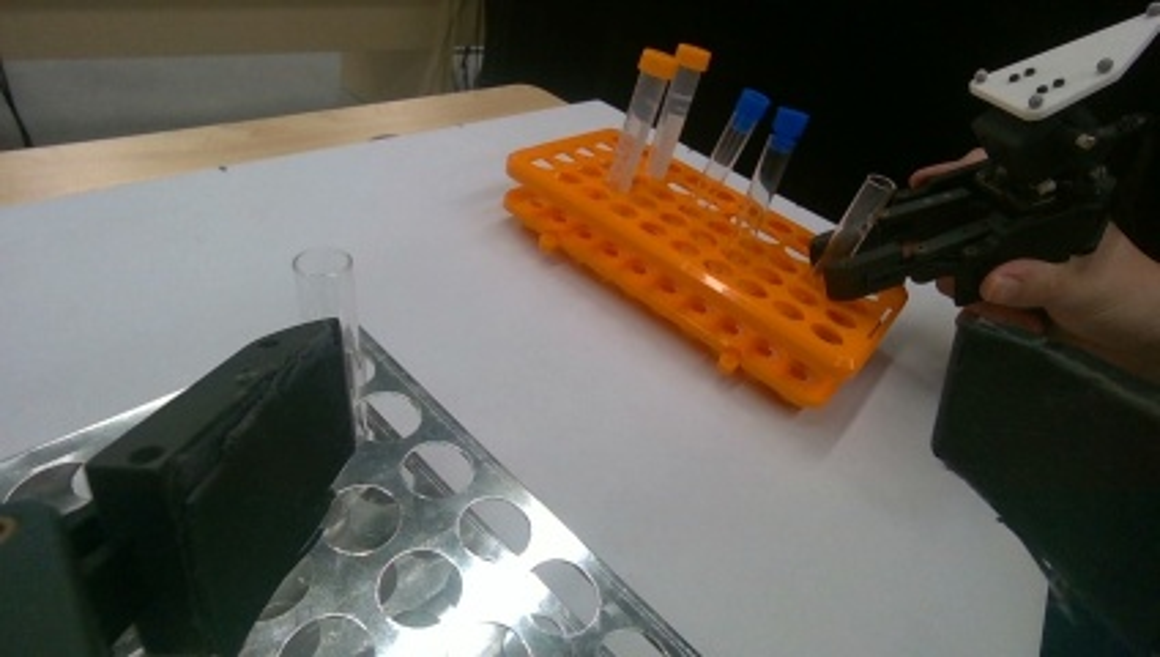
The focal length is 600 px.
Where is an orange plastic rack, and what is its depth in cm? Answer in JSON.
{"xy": [726, 280], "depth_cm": 32.2}
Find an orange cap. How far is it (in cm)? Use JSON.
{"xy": [657, 64], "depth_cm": 33.4}
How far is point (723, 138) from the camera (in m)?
0.345
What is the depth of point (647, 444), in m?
0.285
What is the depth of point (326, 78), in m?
2.126
